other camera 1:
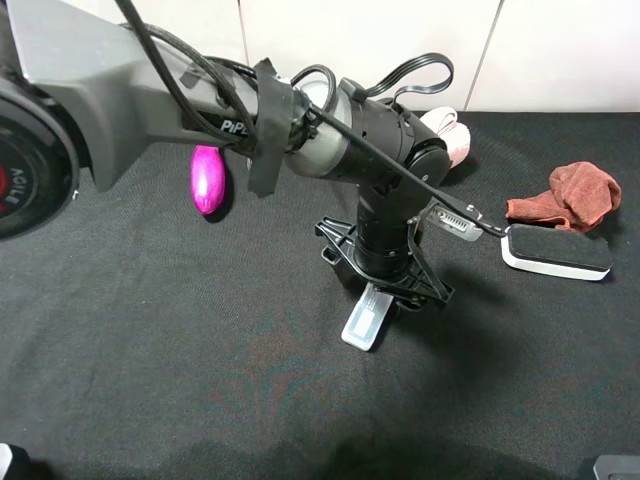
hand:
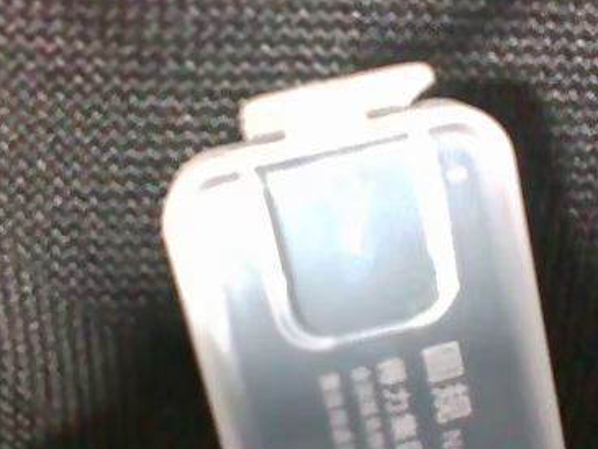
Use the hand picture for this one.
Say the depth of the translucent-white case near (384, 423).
Looks like 9.4 cm.
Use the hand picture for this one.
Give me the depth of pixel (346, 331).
Around 9.1 cm.
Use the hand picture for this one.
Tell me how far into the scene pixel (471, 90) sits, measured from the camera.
It's roughly 9.8 cm from the lens.
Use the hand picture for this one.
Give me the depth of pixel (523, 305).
It's roughly 9.2 cm from the lens.
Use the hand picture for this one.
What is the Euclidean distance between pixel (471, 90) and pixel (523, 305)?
roughly 2.2 cm
